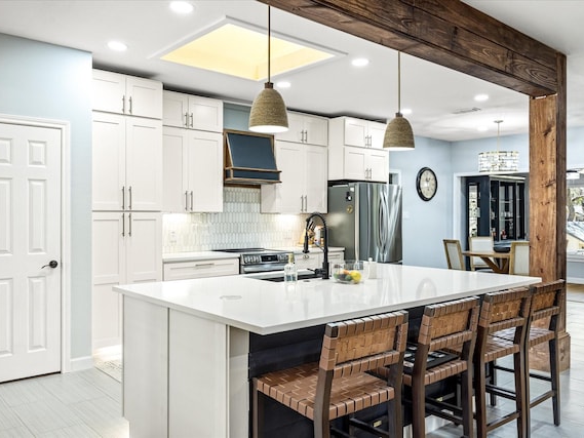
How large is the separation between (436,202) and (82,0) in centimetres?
711

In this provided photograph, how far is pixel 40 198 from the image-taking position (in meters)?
4.07

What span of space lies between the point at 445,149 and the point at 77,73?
6837mm

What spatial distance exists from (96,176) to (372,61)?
8.62 feet

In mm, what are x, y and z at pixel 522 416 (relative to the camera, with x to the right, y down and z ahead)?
(1273, 1092, 2811)

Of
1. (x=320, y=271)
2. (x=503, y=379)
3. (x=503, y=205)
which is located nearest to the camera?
(x=320, y=271)

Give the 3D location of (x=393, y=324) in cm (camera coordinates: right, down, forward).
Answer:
(40, 42, 202)

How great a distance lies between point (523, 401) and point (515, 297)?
1.92ft

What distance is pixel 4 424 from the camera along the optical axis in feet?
10.4

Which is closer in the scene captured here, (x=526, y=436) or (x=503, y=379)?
(x=526, y=436)

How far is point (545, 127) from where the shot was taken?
4.25 m

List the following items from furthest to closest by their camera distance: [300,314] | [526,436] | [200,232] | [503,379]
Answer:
[200,232] > [503,379] > [526,436] > [300,314]

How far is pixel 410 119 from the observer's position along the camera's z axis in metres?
7.19

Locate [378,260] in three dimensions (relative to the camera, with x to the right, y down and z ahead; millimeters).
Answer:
(1094, 521, 6492)

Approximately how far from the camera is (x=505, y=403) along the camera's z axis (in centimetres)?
349

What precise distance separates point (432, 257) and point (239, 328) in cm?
742

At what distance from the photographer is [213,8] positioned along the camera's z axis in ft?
11.1

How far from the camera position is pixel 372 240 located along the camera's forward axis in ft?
21.1

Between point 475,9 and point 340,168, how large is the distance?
132 inches

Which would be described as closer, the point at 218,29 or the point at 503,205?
the point at 218,29

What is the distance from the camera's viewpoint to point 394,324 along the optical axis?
2021mm

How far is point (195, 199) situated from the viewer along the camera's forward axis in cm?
545

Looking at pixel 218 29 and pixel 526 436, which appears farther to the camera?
pixel 218 29
